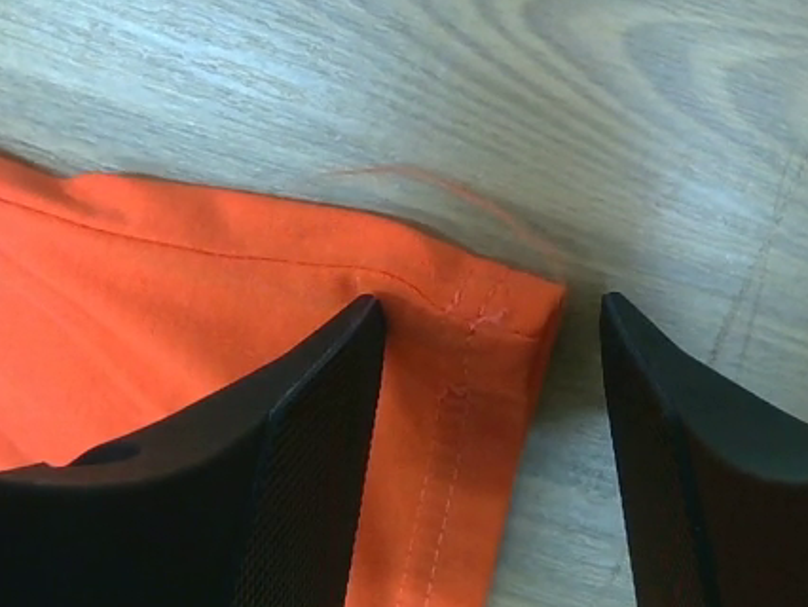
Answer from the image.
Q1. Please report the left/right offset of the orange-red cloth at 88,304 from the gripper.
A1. left 8.2 cm

